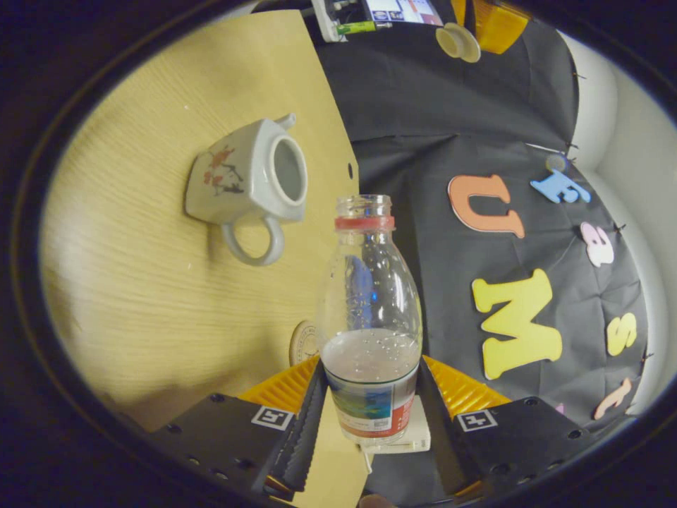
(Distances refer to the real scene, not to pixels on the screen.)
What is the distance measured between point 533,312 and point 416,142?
106.5 centimetres

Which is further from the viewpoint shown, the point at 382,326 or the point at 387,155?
the point at 387,155

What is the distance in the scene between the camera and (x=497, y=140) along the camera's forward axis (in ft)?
3.21

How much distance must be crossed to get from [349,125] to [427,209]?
0.66 metres

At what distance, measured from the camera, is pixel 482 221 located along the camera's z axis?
726 mm

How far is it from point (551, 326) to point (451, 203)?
2.137ft

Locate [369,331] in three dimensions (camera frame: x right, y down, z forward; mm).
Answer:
(14, 42, 102)

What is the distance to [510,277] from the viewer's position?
23.22 inches

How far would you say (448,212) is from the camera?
768 millimetres

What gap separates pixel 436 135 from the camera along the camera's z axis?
102.8 centimetres

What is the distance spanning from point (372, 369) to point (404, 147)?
1203 mm

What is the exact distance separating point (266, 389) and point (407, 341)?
80 mm

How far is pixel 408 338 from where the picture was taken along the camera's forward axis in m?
0.10

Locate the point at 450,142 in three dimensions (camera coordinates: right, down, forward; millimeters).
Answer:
(588, -714, 999)

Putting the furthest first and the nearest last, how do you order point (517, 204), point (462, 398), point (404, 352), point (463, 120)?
point (463, 120) → point (517, 204) → point (404, 352) → point (462, 398)

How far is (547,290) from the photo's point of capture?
52.8cm

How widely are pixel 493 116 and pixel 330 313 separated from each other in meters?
1.46

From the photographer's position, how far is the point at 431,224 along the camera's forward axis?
75.0cm

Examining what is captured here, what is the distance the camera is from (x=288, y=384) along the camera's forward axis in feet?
0.33

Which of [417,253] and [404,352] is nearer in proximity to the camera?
[404,352]

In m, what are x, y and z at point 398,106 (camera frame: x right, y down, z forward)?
(0.254, -0.840, 0.876)

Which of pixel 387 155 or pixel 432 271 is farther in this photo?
pixel 387 155

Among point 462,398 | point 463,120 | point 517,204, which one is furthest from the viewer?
point 463,120
